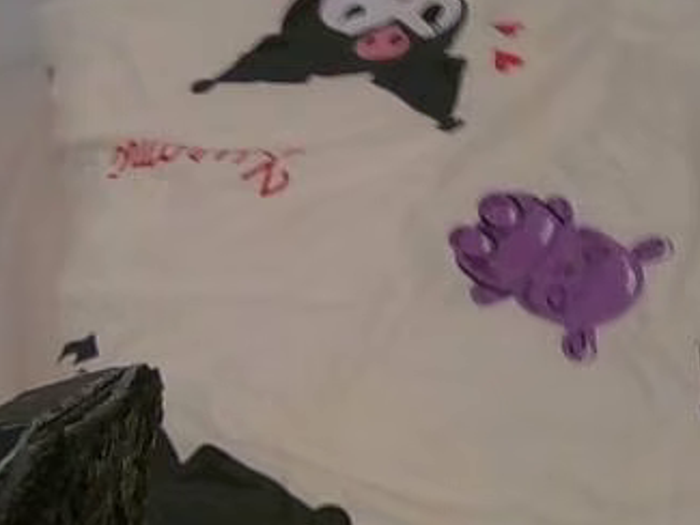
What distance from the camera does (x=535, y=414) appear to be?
413mm

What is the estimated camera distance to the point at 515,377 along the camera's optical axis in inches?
16.91

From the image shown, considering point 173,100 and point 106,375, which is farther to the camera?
point 173,100

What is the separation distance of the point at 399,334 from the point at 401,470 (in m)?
0.080

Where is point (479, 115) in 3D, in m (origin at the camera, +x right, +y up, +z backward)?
(0.083, 0.095, -0.580)

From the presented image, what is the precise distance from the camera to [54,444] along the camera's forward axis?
75mm

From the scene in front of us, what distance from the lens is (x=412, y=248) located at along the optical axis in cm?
50.0

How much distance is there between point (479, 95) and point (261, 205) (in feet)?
0.541

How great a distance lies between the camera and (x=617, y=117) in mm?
559

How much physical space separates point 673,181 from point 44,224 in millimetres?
449

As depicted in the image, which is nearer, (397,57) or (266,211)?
(266,211)

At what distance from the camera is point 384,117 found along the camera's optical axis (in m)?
0.595

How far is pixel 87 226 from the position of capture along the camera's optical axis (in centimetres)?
58.2

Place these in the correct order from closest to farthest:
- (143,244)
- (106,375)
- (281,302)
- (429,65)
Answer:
(106,375)
(281,302)
(143,244)
(429,65)

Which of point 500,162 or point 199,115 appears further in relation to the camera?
point 199,115

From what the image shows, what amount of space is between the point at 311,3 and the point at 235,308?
12.53 inches

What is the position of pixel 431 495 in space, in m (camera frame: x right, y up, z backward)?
(0.036, -0.104, -0.392)

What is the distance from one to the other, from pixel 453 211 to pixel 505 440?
0.515 feet

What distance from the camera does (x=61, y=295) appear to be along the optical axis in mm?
549

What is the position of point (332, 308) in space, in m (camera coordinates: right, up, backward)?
(-0.010, -0.026, -0.480)

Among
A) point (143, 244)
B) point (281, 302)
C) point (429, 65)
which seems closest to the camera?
point (281, 302)

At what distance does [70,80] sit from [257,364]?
371mm

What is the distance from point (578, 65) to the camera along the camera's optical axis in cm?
60.4
